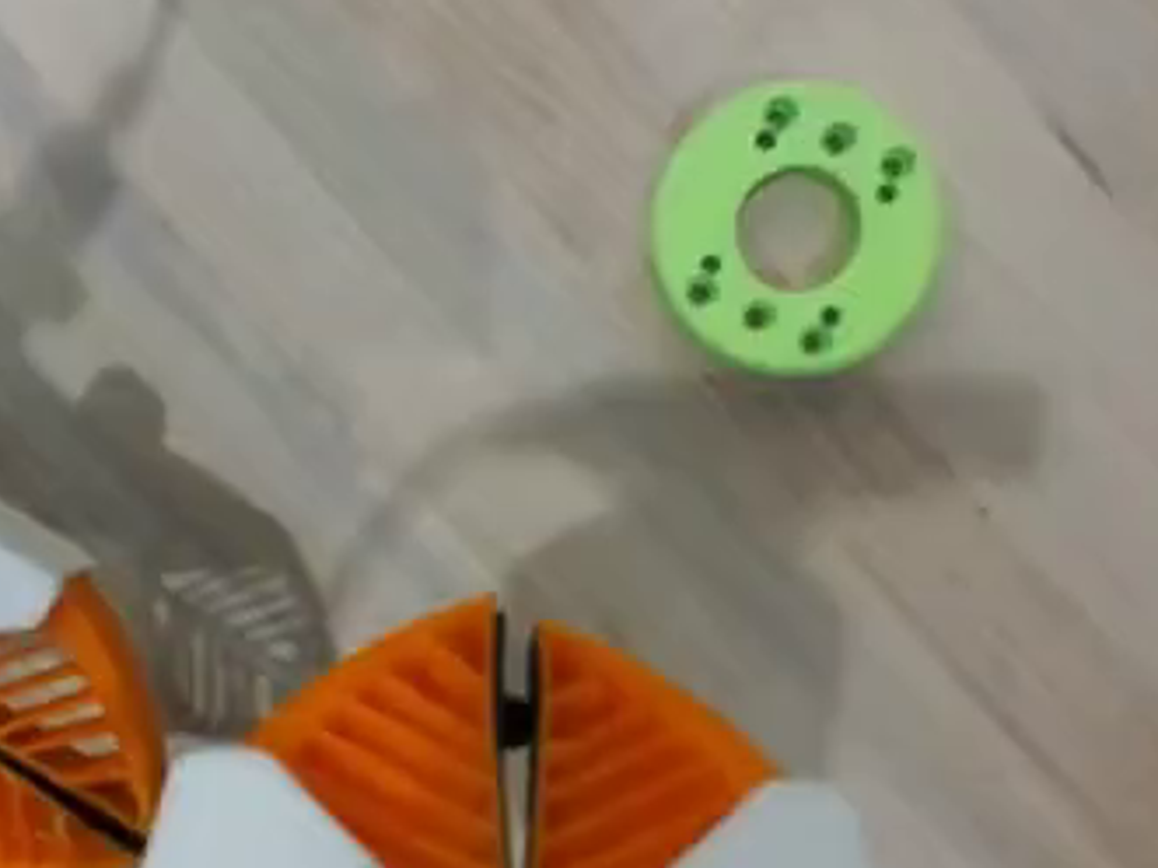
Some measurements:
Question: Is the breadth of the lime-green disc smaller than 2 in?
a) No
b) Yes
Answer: a) No

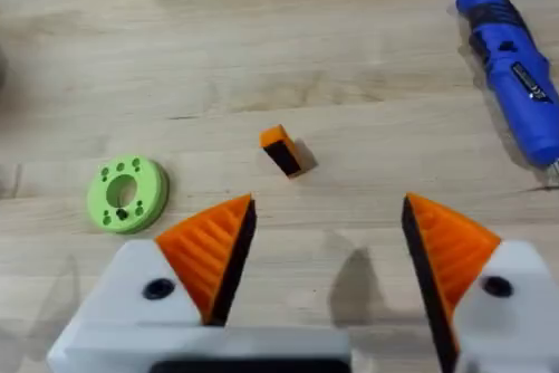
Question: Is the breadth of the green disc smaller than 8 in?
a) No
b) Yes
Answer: b) Yes

